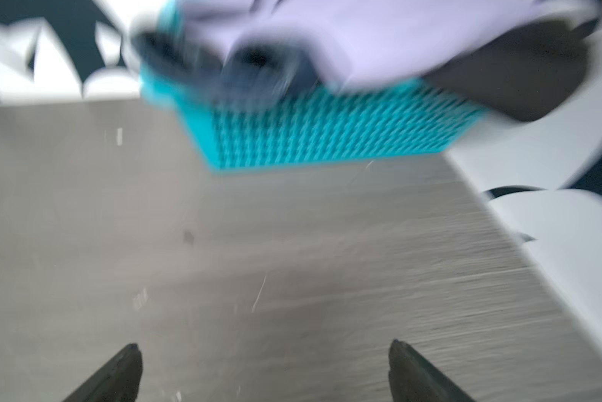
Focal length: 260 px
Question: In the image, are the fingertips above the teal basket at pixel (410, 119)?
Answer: no

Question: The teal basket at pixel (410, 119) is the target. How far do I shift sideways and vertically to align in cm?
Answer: 13.1 centimeters right and 4.9 centimeters up

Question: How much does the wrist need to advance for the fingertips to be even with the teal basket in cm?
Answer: approx. 19.4 centimeters

